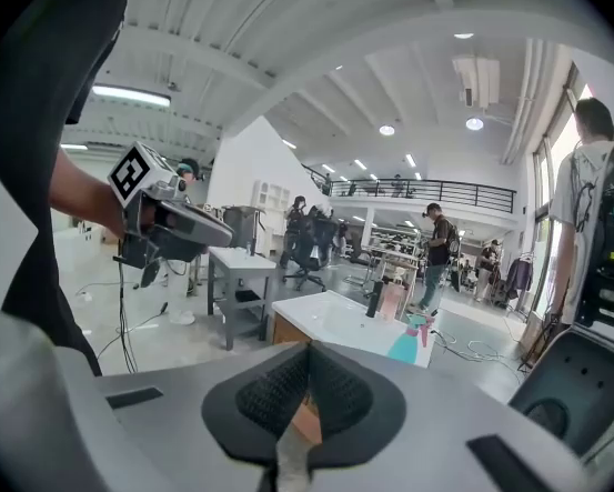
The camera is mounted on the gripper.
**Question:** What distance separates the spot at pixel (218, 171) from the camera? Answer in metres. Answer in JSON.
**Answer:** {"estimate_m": 2.98}

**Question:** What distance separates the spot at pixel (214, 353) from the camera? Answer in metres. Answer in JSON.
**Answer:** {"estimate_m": 1.20}

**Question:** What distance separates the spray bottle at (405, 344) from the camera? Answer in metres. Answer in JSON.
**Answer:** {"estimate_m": 0.36}

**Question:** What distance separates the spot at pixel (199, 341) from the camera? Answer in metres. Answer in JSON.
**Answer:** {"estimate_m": 1.29}

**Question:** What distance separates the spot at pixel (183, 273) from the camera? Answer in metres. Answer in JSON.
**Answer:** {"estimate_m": 1.42}

